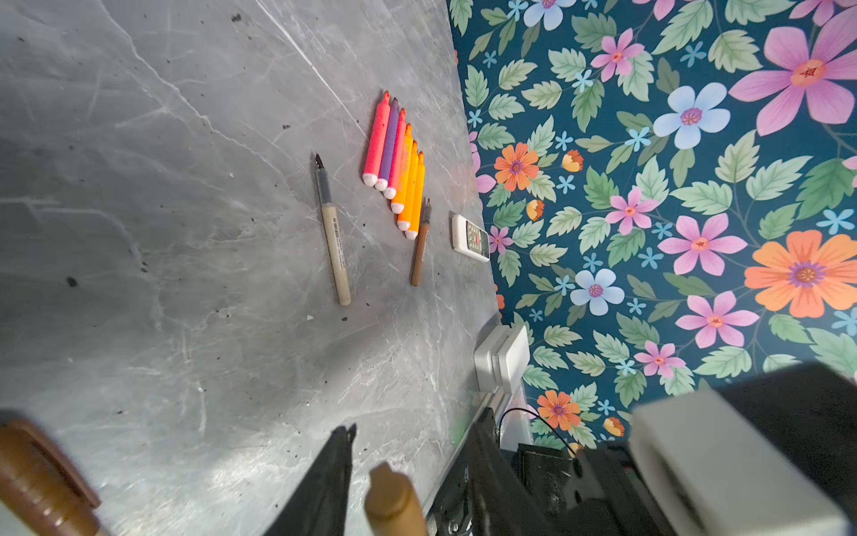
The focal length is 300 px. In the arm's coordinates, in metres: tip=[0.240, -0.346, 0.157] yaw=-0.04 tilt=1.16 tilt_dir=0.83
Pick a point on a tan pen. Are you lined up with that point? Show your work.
Tan pen: at (328, 209)
Spot straight below the gripper: (206, 410)
Offset right in the picture ≈ 0.066 m
Offset up in the picture ≈ 0.148 m
Picture right, in the arm's axes = (cos(yaw), sin(yaw)) = (cos(-0.04), sin(-0.04)) = (0.999, -0.040)
Picture up, in the arm's axes = (-sin(yaw), cos(yaw)) = (0.040, 0.999)
Move = offset right · picture right + offset up · picture up = 0.066 · (0.999, -0.040) + 0.148 · (0.040, 0.999) = (0.072, 0.145) m
Target = tip + move = (0.240, -0.346) + (0.072, 0.145) = (0.312, -0.201) m
Length of the move = √(0.072² + 0.145²) = 0.162 m
Lined up (within 0.02 m)? 0.162 ≥ 0.02, so no
